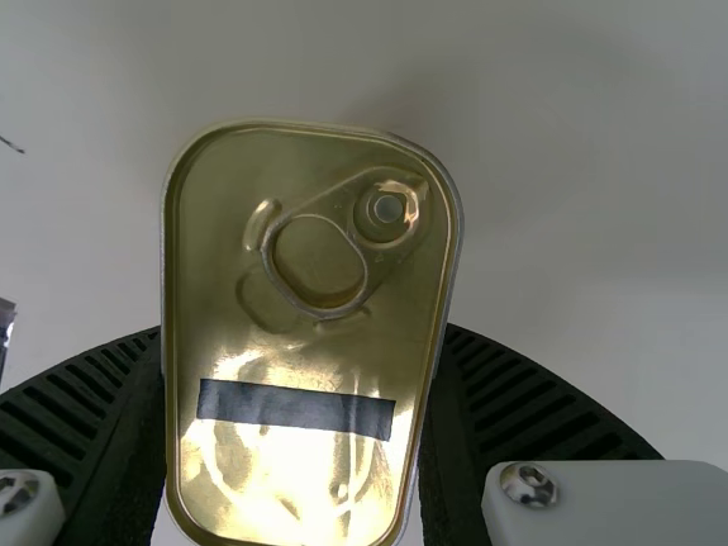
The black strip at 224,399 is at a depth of 97 millimeters.
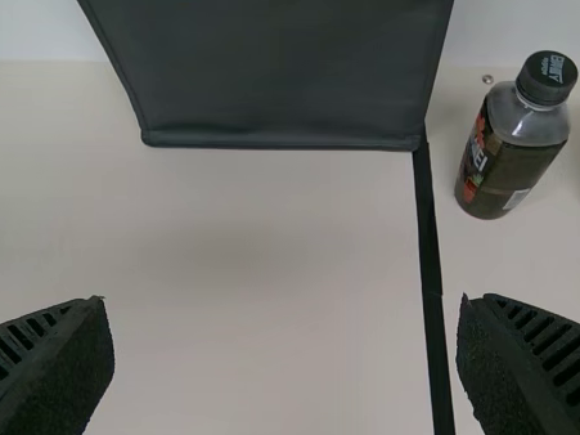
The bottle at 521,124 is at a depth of 396 millimeters.
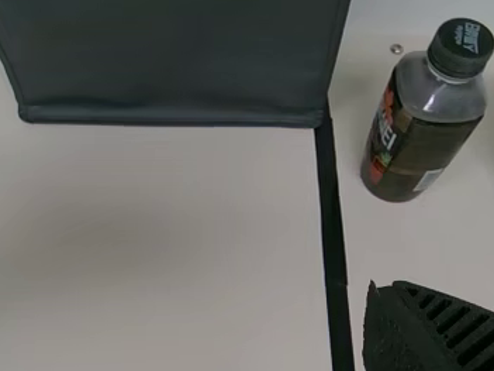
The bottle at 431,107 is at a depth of 401 millimeters.
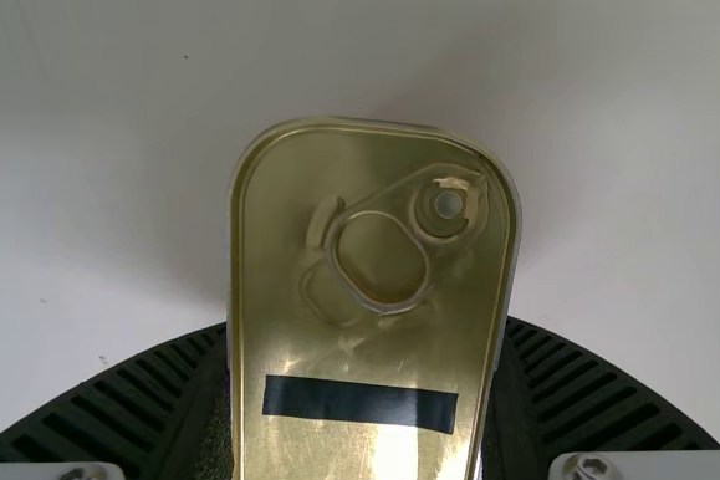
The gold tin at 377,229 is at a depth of 88 millimeters.
